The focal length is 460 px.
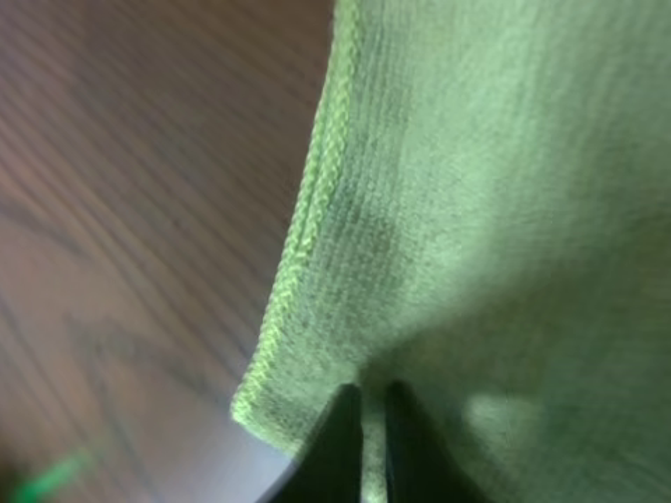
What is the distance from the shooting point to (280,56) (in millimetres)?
109

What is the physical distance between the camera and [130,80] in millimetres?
135

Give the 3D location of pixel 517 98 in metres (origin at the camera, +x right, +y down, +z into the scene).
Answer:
(0.034, -0.029, 0.083)

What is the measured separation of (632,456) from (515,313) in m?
0.037

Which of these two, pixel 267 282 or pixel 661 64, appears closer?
pixel 661 64

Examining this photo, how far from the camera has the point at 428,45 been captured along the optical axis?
0.089 metres

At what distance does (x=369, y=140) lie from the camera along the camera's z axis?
98 millimetres

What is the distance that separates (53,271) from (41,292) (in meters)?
0.015

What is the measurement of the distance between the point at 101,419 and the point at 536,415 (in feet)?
0.535

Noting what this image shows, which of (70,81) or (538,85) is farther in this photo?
(70,81)

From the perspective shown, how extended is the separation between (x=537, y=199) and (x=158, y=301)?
0.118 meters

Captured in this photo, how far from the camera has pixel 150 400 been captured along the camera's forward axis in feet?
0.537

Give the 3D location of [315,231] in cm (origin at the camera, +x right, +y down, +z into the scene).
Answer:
(-0.5, -0.5, 11.0)

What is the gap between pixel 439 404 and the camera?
103mm

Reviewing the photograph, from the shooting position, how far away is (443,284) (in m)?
0.097

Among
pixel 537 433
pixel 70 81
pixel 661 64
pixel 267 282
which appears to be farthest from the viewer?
pixel 70 81

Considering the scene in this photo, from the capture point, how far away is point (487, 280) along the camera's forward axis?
0.092m
